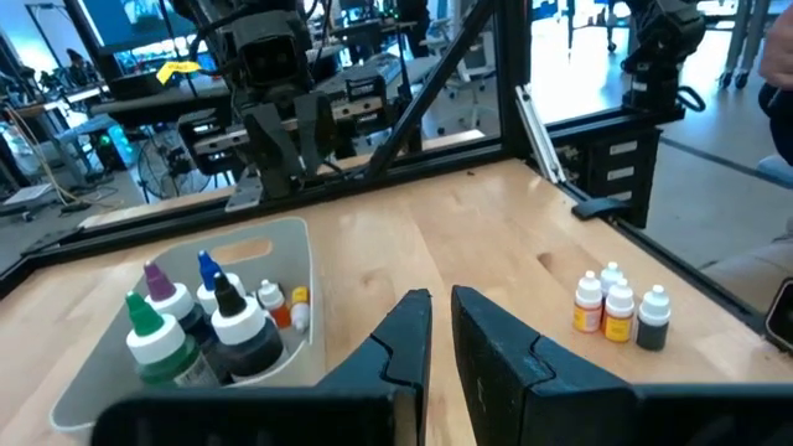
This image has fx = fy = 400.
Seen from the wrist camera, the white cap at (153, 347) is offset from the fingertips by six inches left.
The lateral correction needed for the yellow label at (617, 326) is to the right.
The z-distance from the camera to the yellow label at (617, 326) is eleven inches.
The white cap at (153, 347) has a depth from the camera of nine inches.
